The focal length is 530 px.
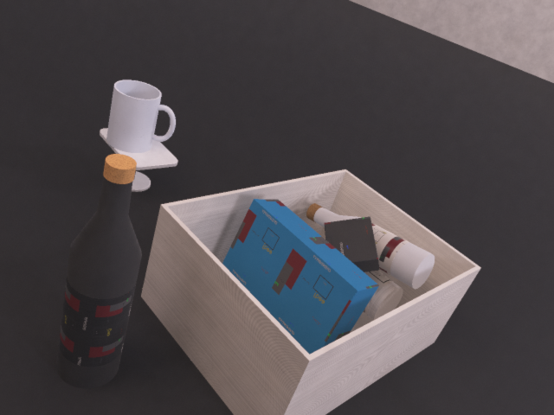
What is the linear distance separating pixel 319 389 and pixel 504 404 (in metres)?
0.378

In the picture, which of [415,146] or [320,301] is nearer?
[320,301]

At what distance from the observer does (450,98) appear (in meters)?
2.383

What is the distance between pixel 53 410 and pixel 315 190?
1.769ft

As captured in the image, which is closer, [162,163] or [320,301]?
[320,301]

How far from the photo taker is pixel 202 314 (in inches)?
27.31

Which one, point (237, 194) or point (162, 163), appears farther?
point (162, 163)

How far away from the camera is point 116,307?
59.2cm

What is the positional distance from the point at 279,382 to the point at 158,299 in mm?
248

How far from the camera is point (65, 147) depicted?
109.6cm

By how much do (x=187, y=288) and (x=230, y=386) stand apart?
0.139 meters

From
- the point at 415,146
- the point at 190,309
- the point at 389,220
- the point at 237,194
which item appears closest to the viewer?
the point at 190,309

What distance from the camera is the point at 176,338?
752 mm

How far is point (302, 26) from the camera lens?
2.726m

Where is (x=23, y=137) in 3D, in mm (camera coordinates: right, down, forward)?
(-513, -141, 1080)

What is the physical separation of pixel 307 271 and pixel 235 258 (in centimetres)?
13.7

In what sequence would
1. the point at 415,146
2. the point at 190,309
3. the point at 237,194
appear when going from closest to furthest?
the point at 190,309
the point at 237,194
the point at 415,146

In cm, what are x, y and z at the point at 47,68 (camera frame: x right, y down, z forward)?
(-59.9, -36.2, 139.0)

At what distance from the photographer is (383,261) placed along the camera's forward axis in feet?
2.705

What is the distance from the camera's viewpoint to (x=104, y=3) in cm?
203.9

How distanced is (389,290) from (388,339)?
129mm

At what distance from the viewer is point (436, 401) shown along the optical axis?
0.803m

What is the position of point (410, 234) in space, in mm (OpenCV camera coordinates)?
(228, 47, 908)
